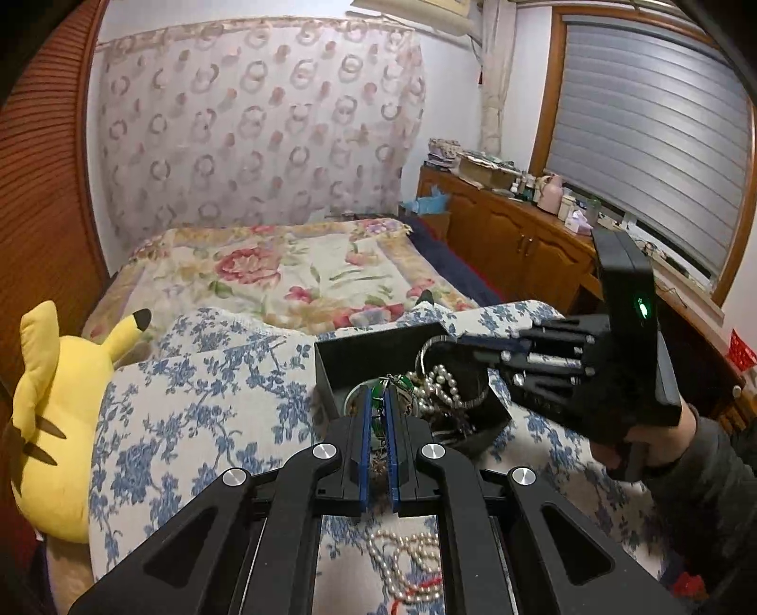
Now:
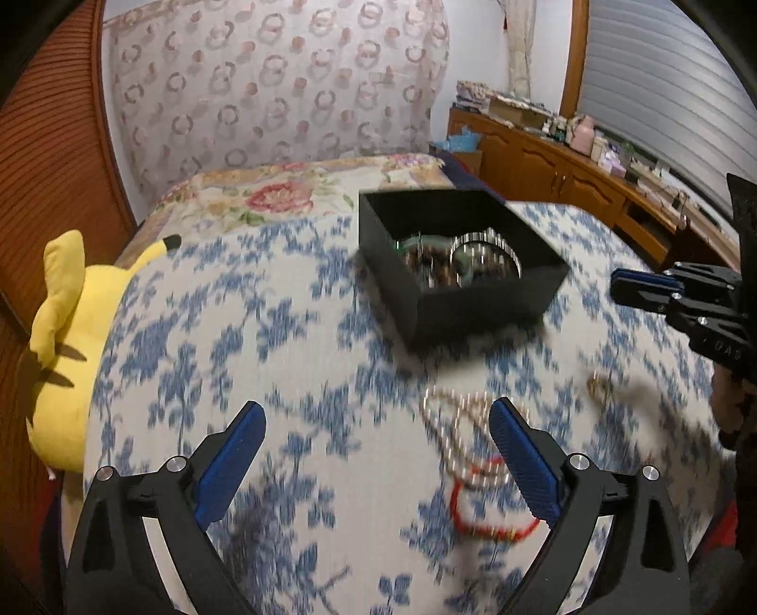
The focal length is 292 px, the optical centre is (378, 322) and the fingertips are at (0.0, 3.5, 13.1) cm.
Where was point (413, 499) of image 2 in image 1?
[362, 610]
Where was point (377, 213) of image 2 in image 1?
[325, 367]
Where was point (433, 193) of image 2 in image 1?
[383, 335]
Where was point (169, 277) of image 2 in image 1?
[143, 394]
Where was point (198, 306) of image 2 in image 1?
[174, 436]
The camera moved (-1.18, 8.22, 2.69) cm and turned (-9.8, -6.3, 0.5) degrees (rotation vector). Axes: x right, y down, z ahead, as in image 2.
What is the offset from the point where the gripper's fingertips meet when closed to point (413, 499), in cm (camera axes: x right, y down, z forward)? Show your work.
In image 1: (362, 610)
Lens distortion: too large to triangulate
Estimated depth ≈ 13.0 cm
Right of the camera ≈ 1.8 cm
Down from the camera ≈ 9.2 cm
Offset = (right, down, depth) - fingertips = (1.8, 9.2, 13.0) - (0.0, 3.5, 13.1) = (1.8, 5.7, -0.1) cm
Would closing now pinch that exact spot? no
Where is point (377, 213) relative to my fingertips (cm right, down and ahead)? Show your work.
In image 1: (325, 367)
Lens distortion: small
Corrected for the turn = (325, 367) rotated by (9.8, 6.3, -0.5) degrees = (358, 317)
Shift in y = 317 - 213 = 104 px
Pixels from centre = 317 - 322 = -5 px
Depth = (focal length * move down - pixels from centre * move ahead) / shift = (292 * 8.22 - (-5) * 2.69) / 104 = (2400.24 - (-13.45)) / 104 = 2413.69 / 104 = 23.2 cm
Right of the camera ≈ 0.0 cm
Down from the camera ≈ -9.1 cm
Offset = (right, down, depth) - fingertips = (0.0, -9.1, 23.2) - (0.0, 3.5, 13.1) = (0.0, -12.6, 10.1) cm
Would closing now pinch that exact spot? no
